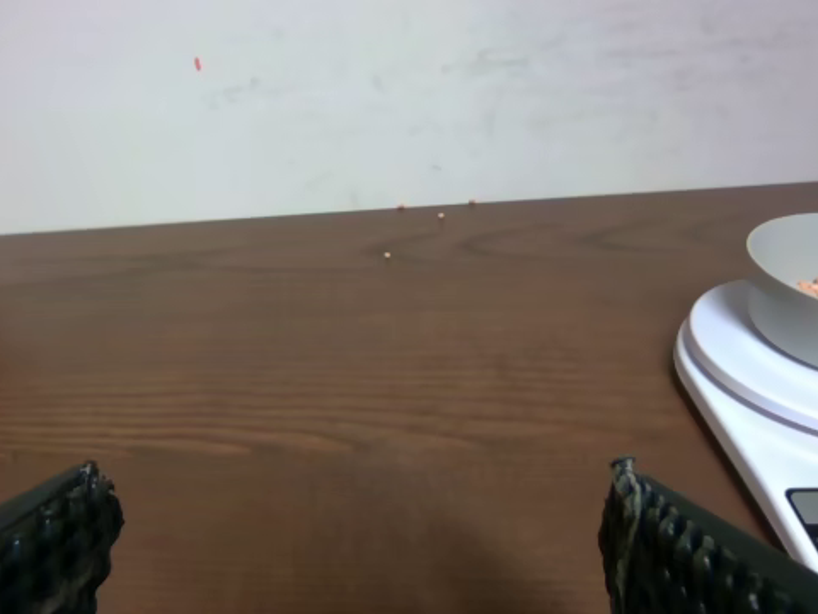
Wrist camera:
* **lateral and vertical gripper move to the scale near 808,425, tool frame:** 218mm right; 97mm down
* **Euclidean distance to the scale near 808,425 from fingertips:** 279mm
